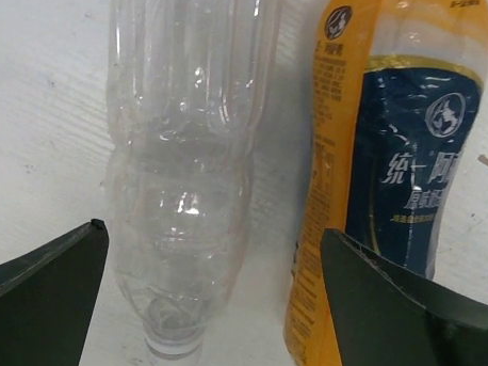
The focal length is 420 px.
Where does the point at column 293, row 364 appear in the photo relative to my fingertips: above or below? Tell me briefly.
The point at column 293, row 364 appears below the fingertips in the photo.
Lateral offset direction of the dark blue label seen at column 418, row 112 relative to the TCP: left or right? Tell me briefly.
Easy: right.
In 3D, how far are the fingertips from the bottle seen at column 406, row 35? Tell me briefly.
93 millimeters, roughly.
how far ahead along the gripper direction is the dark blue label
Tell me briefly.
Approximately 32 millimeters.
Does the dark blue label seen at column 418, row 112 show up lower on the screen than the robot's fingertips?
No.
